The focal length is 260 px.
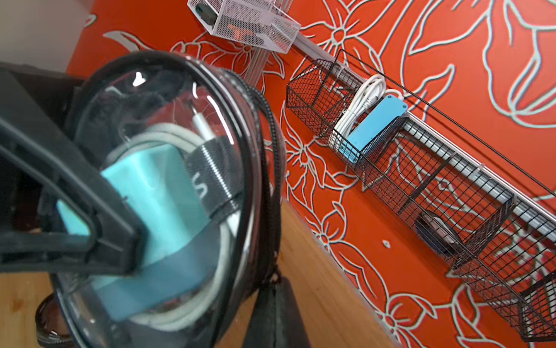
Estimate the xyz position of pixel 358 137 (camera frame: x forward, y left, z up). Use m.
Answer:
(0.535, -0.166, 0.074)

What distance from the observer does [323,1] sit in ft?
2.210

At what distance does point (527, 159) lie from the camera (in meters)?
0.463

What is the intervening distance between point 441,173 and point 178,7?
0.702 m

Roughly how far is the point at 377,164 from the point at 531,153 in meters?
0.270

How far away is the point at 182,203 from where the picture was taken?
8.7 centimetres

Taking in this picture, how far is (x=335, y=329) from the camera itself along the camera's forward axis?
0.593m

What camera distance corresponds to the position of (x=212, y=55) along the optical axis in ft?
2.446

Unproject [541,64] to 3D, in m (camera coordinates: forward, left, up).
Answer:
(0.426, -0.444, 0.173)

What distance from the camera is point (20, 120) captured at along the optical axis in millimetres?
80

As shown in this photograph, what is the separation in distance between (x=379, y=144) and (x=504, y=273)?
1.043ft

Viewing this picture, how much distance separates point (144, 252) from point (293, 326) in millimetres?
50

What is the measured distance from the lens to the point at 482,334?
0.571 m

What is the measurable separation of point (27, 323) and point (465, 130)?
0.747m

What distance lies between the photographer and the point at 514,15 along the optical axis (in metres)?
0.434

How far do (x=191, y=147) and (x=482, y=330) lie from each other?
2.369 feet

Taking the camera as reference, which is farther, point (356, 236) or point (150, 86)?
point (356, 236)

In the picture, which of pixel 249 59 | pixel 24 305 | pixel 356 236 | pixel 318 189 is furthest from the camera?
pixel 249 59

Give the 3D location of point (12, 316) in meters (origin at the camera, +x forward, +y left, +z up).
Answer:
(0.366, 0.357, -0.177)

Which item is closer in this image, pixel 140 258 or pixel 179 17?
pixel 140 258

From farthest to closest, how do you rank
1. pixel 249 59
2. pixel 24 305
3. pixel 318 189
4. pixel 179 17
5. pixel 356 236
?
pixel 249 59, pixel 318 189, pixel 356 236, pixel 179 17, pixel 24 305

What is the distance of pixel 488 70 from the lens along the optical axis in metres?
0.473

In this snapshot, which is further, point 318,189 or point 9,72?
point 318,189
